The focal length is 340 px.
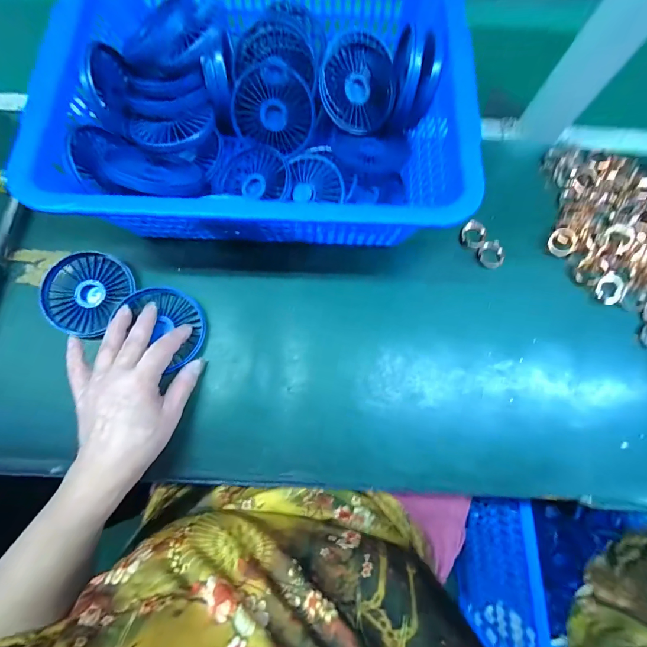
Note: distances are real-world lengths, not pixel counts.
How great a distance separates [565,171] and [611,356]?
219mm

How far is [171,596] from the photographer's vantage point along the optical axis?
0.674 ft

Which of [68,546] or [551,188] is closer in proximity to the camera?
[68,546]

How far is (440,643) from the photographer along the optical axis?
0.20 metres

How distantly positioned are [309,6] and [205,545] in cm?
51.7

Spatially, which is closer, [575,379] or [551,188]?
[575,379]

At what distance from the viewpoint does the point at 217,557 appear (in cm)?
23.2

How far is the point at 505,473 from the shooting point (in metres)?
0.33

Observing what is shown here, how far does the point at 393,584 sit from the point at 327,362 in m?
0.19

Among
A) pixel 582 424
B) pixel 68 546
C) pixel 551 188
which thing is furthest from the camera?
pixel 551 188

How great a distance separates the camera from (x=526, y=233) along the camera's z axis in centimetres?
38.2

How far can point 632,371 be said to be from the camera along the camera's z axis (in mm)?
349

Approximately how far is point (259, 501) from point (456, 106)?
0.41 m

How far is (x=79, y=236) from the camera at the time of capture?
422 millimetres

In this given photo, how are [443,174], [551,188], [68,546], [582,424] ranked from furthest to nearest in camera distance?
[551,188]
[582,424]
[443,174]
[68,546]

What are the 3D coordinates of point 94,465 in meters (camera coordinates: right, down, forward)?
(-0.178, 0.111, 0.262)

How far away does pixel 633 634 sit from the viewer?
8.07 inches

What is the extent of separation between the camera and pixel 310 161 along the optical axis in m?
0.36

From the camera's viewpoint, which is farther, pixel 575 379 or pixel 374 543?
pixel 575 379

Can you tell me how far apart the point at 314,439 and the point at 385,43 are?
436mm

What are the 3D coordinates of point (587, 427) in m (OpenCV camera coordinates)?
(0.266, 0.105, 0.339)

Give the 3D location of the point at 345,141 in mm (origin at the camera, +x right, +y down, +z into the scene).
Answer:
(25, -207, 382)

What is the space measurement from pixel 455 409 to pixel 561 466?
0.11m
